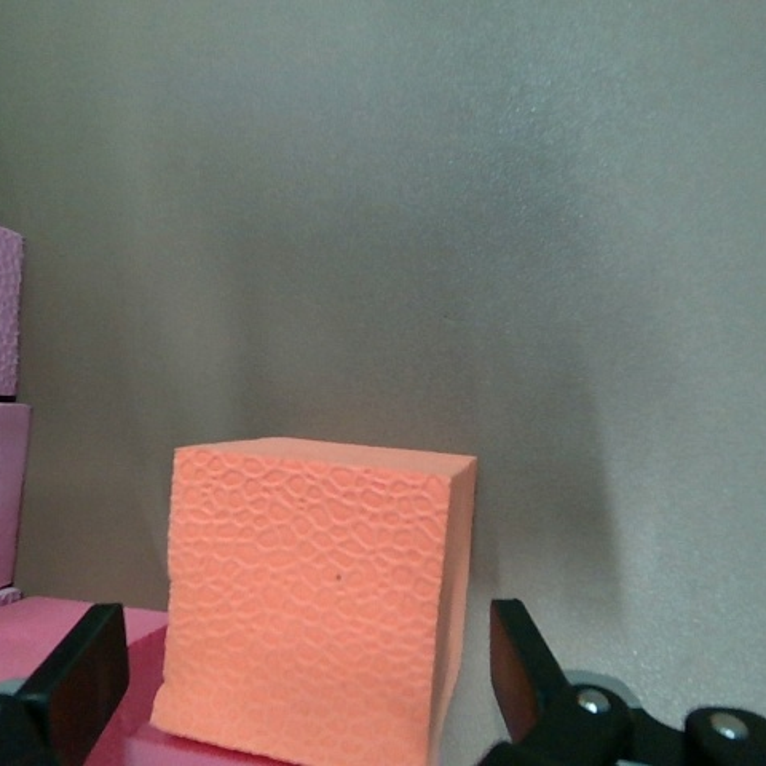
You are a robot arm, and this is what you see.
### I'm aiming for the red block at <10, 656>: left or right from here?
Left!

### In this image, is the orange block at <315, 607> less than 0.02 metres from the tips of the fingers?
nope

